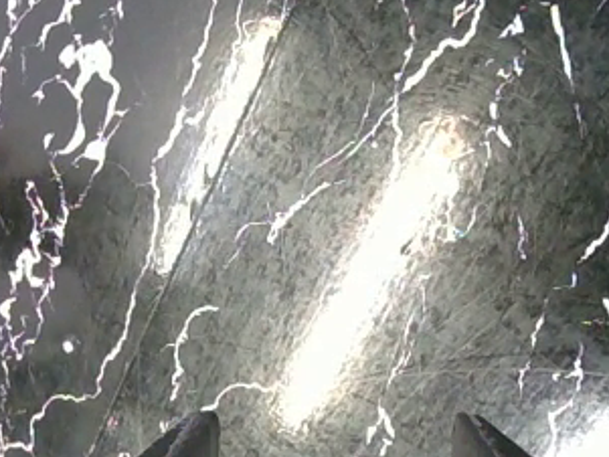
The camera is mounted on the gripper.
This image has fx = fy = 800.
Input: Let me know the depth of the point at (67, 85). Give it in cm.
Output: Around 28.7 centimeters
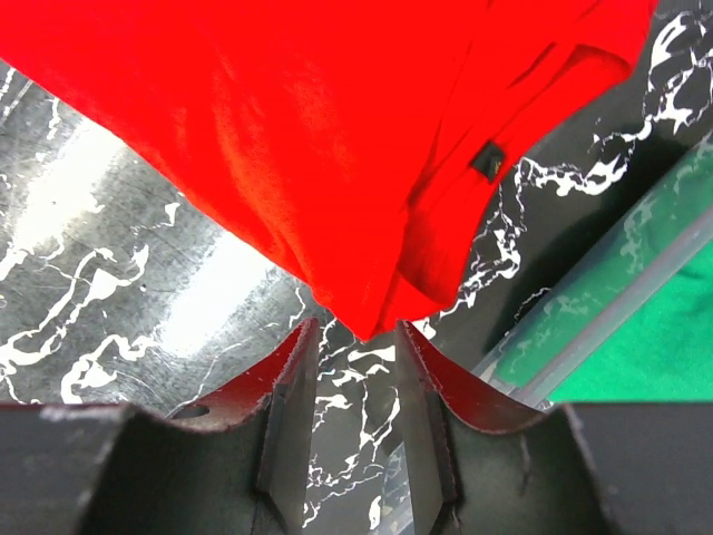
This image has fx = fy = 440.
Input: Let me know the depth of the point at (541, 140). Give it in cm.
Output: Around 24.4 centimeters
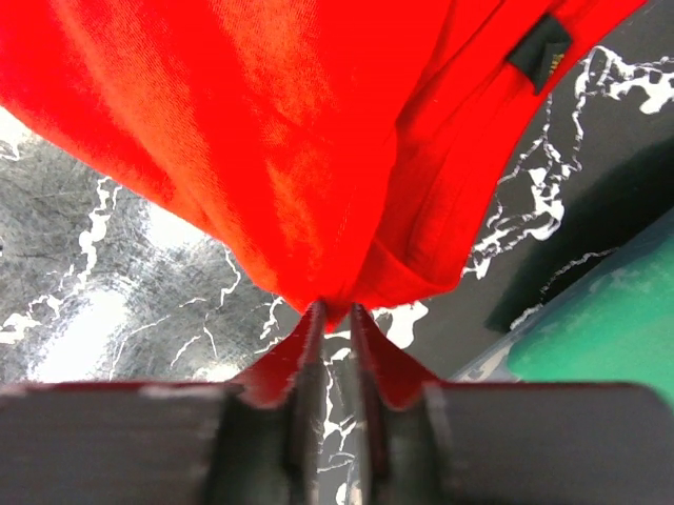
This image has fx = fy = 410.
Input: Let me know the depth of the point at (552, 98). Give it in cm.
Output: Around 14.2 centimeters
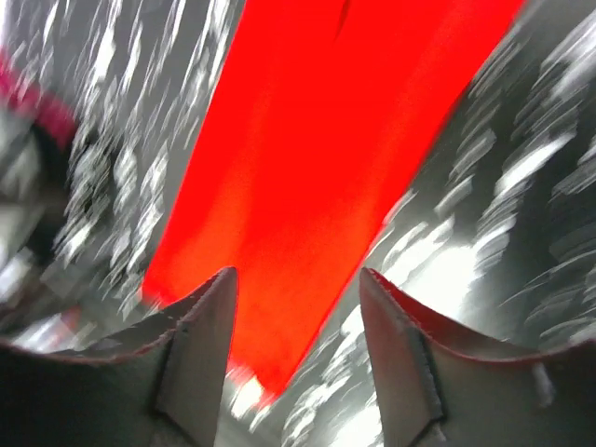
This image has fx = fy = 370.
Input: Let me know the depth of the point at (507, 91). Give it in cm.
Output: Around 25.4 centimeters
